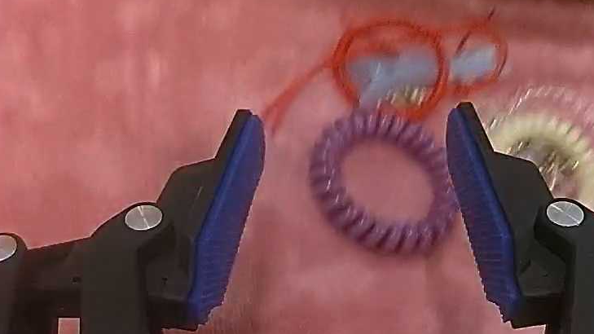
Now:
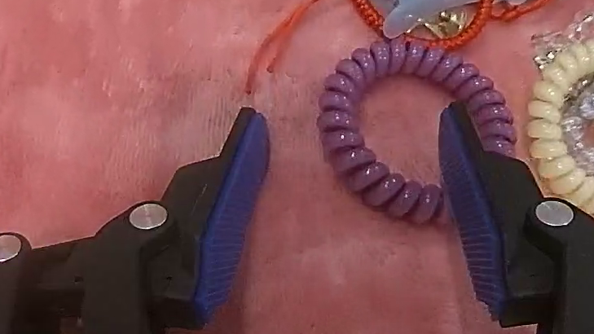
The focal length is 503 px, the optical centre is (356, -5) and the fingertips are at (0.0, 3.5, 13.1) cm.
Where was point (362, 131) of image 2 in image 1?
[343, 180]
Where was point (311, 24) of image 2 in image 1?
[303, 97]
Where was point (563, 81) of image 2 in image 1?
[503, 144]
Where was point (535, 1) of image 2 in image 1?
[482, 81]
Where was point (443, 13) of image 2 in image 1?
[408, 89]
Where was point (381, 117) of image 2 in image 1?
[357, 170]
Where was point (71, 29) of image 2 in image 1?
[111, 97]
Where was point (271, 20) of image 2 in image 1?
[271, 92]
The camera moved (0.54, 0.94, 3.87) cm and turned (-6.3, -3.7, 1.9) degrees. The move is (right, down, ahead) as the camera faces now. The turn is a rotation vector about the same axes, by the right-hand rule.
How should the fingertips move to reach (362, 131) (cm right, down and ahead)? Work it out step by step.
Match in image 1: (343, 180)
Lens distortion: too large to triangulate
Estimated depth ≈ 12.3 cm
Right of the camera = (x − centre x) × depth / focal length = (362 − 356) × 12.3 / 503 = 0.1 cm
Down from the camera = (y − centre y) × depth / focal length = (131 − (-5)) × 12.3 / 503 = 3.3 cm
Offset = (right, down, depth) − fingertips = (0.1, 3.3, 12.3) − (0.0, 3.5, 13.1) = (0.1, -0.2, -0.8) cm
Between the fingers? yes
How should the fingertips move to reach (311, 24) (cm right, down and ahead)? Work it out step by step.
Match in image 1: (303, 97)
Lens distortion: too large to triangulate
Estimated depth ≈ 14.0 cm
Right of the camera = (x − centre x) × depth / focal length = (311 − 356) × 14.0 / 503 = -1.3 cm
Down from the camera = (y − centre y) × depth / focal length = (24 − (-5)) × 14.0 / 503 = 0.8 cm
Offset = (right, down, depth) − fingertips = (-1.3, 0.8, 14.0) − (0.0, 3.5, 13.1) = (-1.3, -2.7, 0.9) cm
Between the fingers? no
